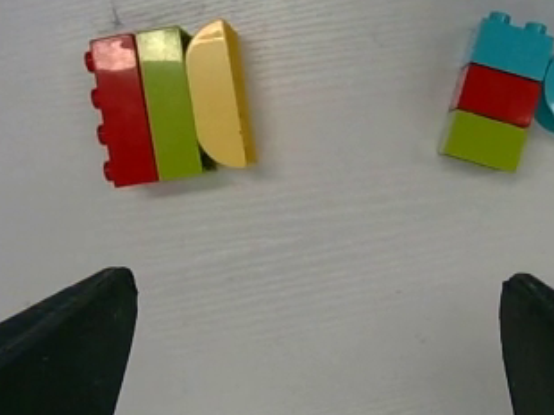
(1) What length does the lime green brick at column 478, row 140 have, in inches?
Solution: 1.3 in
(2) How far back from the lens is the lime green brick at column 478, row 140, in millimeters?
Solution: 293 mm
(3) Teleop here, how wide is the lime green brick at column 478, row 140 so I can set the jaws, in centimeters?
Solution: 1.9 cm
